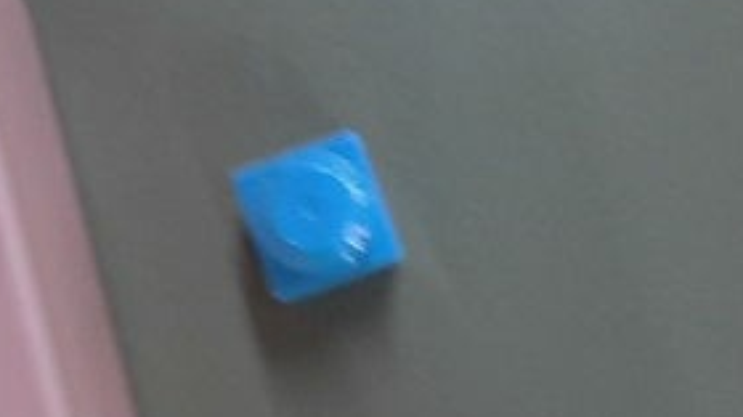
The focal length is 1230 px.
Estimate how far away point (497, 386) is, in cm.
31.2
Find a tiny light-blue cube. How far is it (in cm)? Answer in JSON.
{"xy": [314, 208], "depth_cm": 31.2}
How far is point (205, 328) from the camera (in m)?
0.324
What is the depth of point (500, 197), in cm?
31.7
